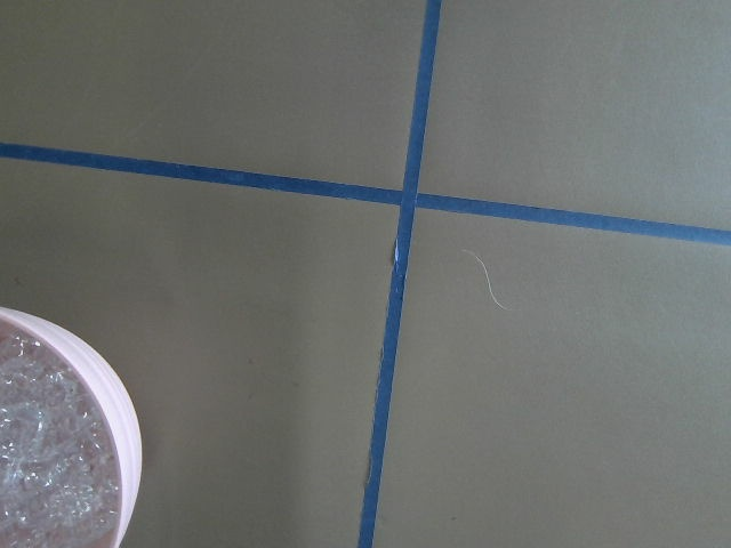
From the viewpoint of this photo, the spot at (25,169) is 37 centimetres away.
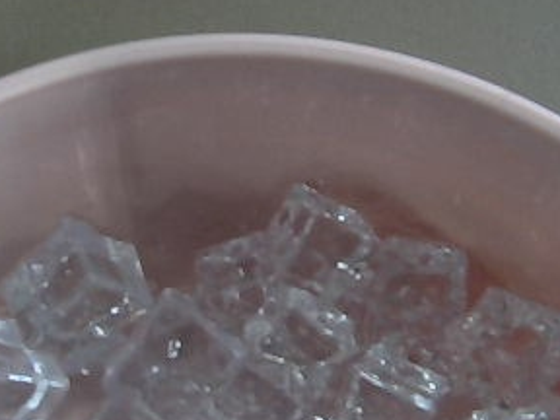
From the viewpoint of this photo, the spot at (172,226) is 20 centimetres away.
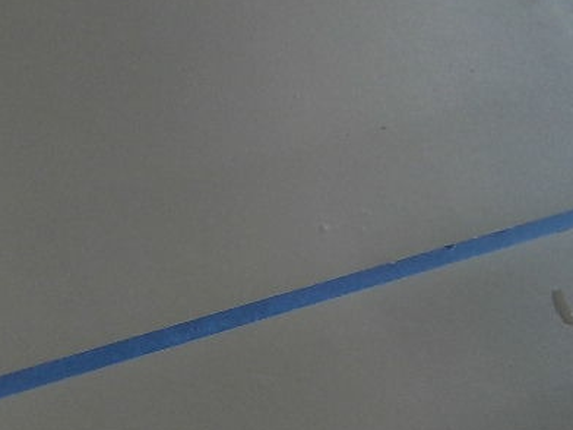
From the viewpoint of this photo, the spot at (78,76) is 38 centimetres away.
